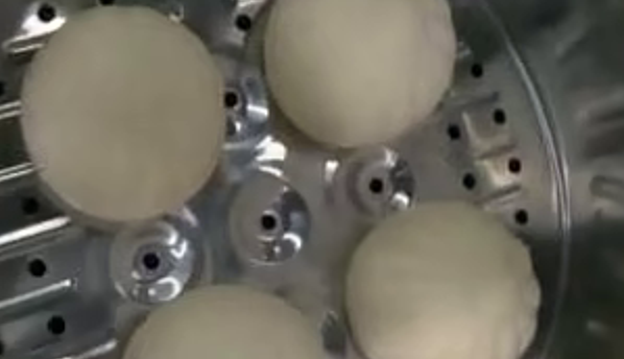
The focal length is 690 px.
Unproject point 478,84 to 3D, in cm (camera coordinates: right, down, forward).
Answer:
(6.8, -3.9, 31.0)

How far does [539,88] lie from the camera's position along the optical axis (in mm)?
310

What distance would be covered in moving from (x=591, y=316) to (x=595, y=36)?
0.106 meters

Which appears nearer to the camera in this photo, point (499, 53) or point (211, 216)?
point (211, 216)

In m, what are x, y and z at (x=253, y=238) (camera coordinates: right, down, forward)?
(-0.024, 0.024, 0.272)

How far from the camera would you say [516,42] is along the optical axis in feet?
1.020

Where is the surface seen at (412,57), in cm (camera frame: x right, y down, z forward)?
(3.6, -4.5, 27.2)

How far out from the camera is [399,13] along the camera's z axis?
27.2 cm

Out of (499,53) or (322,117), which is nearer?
(322,117)

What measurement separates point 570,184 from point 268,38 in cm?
13.7

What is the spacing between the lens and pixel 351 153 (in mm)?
292

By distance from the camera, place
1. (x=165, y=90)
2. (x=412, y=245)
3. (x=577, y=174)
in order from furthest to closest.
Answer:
(x=577, y=174) > (x=412, y=245) > (x=165, y=90)

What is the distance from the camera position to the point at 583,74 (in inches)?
11.64

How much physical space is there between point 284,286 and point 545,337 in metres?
0.107

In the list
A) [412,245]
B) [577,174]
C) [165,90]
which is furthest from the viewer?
[577,174]

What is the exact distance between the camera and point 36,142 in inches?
8.81

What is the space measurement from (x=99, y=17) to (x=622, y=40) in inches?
7.49

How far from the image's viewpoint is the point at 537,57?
30.7 centimetres

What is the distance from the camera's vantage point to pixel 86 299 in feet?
0.811

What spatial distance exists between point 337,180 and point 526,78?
0.091 metres

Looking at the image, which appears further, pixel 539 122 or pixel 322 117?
pixel 539 122

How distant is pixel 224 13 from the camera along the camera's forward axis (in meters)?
0.286

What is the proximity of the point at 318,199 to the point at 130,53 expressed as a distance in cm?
10.0
